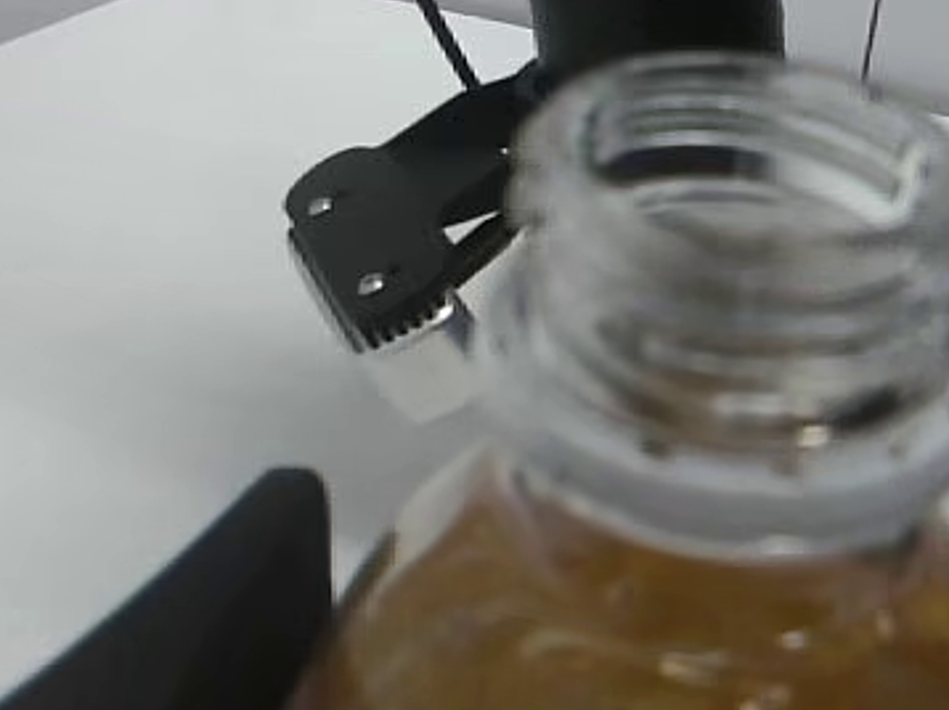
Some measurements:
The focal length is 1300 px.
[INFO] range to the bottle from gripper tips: 44 mm
